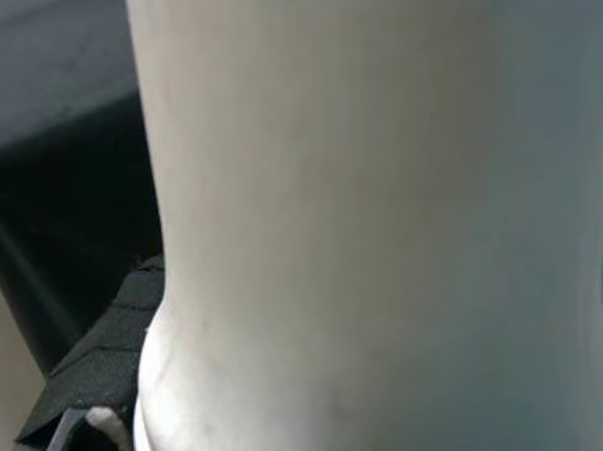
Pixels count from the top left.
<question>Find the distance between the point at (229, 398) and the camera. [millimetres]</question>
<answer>58 millimetres</answer>
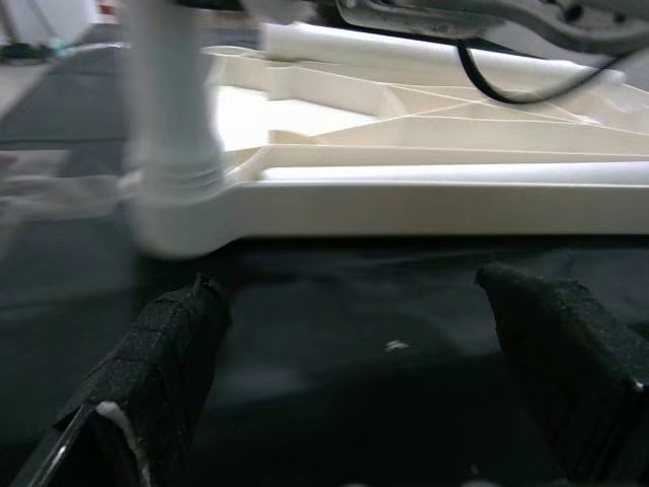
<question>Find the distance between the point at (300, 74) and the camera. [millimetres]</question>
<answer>420 millimetres</answer>
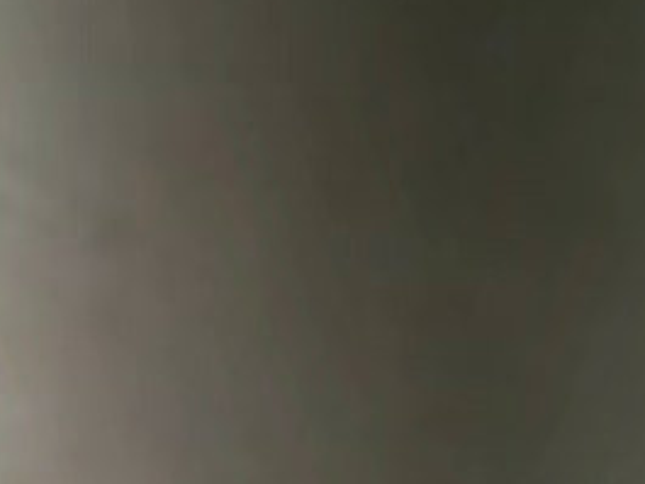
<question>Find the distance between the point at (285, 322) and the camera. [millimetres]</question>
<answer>46 millimetres</answer>
